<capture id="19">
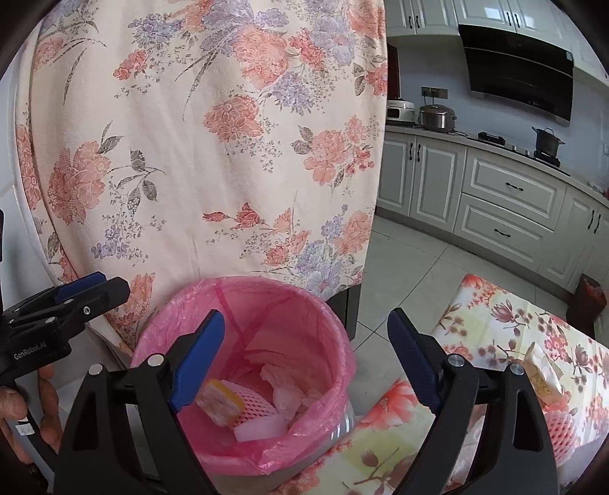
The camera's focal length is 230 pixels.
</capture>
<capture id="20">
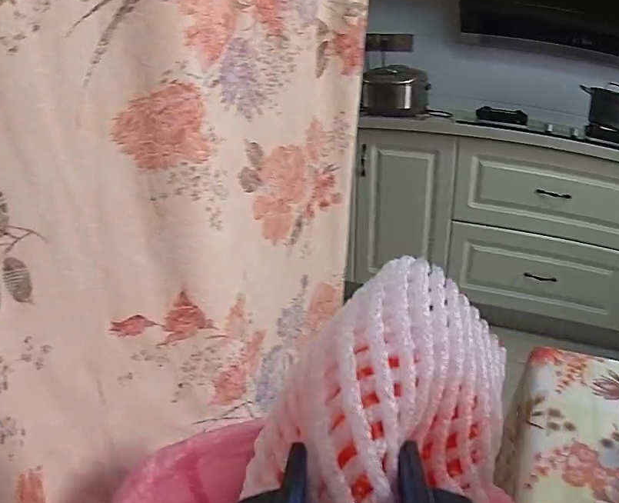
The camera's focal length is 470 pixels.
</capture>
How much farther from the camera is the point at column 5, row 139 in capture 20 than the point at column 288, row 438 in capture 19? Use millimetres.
102 millimetres
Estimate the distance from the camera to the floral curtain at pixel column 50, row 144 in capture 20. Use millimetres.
260 millimetres
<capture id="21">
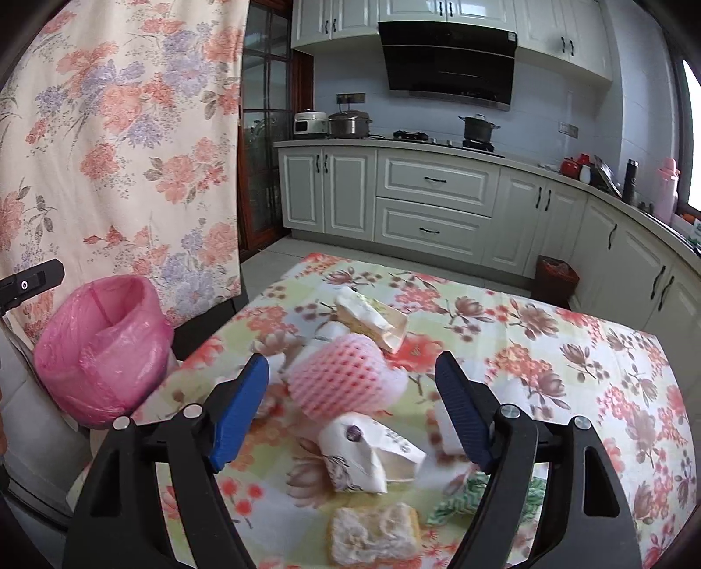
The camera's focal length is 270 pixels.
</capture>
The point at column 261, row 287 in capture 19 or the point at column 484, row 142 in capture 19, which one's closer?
the point at column 261, row 287 in capture 19
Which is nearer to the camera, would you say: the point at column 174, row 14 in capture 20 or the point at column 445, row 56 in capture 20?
the point at column 174, row 14 in capture 20
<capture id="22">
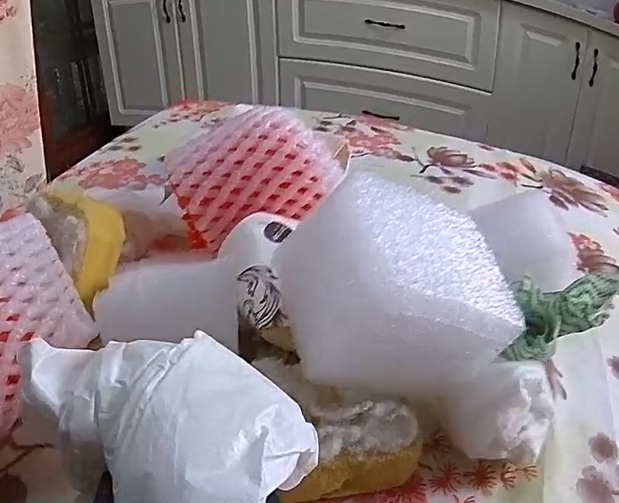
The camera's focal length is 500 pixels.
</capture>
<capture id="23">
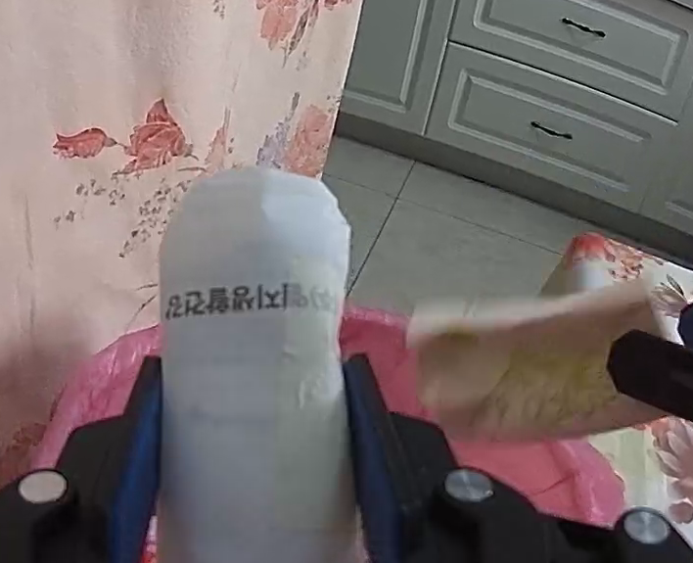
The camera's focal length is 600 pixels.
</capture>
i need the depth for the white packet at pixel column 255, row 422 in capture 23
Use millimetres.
104 millimetres
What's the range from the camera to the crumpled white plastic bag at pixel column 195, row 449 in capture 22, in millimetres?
95 millimetres
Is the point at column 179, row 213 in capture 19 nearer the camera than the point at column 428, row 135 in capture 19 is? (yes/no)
yes
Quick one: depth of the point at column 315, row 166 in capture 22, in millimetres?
249 millimetres
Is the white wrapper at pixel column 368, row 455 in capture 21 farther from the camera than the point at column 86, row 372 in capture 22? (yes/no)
yes
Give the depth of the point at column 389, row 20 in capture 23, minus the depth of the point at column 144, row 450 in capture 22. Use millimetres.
1567 millimetres
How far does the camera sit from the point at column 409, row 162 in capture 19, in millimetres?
1517 millimetres
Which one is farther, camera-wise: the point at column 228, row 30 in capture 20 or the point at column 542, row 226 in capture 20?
the point at column 542, row 226 in capture 20
